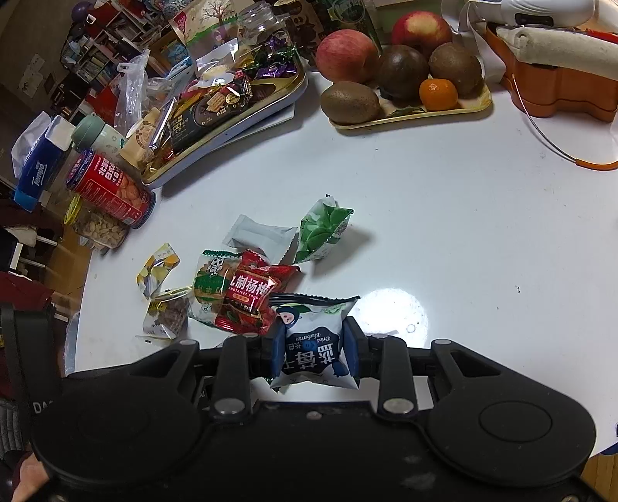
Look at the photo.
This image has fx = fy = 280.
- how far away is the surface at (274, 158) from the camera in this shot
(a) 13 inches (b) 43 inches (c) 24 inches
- (a)
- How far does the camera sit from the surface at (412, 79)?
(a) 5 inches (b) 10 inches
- (b)
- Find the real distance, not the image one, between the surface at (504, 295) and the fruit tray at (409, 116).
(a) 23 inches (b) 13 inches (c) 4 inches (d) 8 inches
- (d)
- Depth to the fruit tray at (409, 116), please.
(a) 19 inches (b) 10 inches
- (b)
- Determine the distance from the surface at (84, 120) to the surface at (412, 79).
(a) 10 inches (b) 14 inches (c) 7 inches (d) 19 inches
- (d)
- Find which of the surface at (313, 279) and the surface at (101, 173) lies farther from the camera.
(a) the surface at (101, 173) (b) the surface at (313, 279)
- (a)
